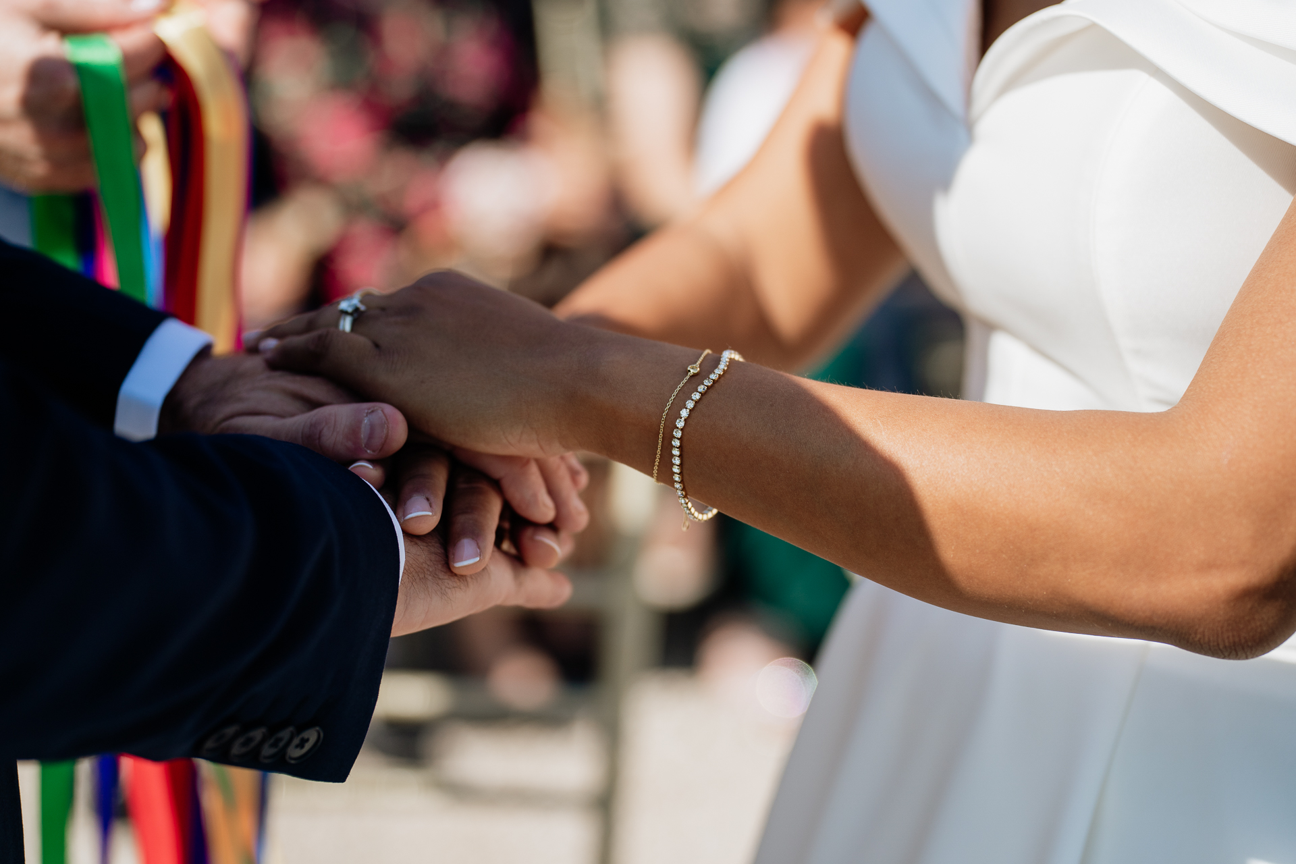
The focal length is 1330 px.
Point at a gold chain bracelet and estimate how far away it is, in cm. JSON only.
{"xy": [680, 438], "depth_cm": 46.5}
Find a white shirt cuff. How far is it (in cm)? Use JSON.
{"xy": [154, 377], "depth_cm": 54.3}
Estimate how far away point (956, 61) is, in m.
0.561
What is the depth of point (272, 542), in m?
0.395
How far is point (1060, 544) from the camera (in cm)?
41.9
